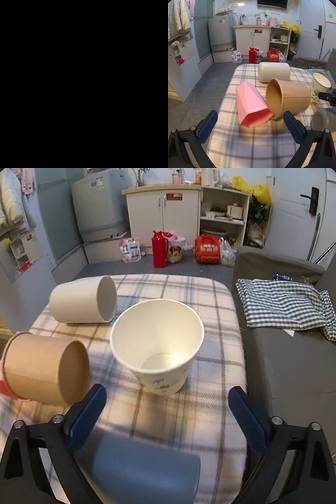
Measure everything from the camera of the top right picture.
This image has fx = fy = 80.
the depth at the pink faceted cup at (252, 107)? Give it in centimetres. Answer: Along the camera's viewing axis, the pink faceted cup at (252, 107) is 13.0 centimetres out.
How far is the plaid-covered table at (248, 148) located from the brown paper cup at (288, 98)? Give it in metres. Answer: The plaid-covered table at (248, 148) and the brown paper cup at (288, 98) are 0.125 metres apart.
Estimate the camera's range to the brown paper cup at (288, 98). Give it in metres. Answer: The depth of the brown paper cup at (288, 98) is 0.129 metres.
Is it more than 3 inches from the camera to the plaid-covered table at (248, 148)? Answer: yes
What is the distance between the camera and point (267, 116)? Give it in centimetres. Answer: From the lens, point (267, 116) is about 15.1 centimetres away.
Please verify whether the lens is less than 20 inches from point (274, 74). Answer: yes
